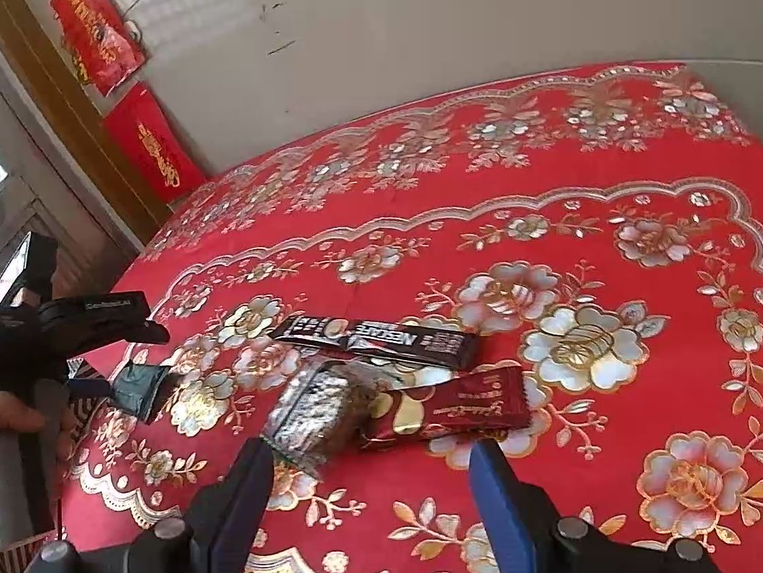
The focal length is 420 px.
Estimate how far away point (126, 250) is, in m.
0.80
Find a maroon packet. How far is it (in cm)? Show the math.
Location: (483, 400)
Edges: (371, 417), (525, 395)
Apparent span = √((525 − 371)² + (417 − 395)²) = 156 px
Real span ≈ 7.4 cm
Depth = focal length × real span ÷ apparent span = 420 × 7.4 ÷ 156 = 19.9 cm
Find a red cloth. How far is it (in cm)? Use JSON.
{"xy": [622, 243], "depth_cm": 21.2}
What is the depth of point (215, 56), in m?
0.54
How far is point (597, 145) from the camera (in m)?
0.28
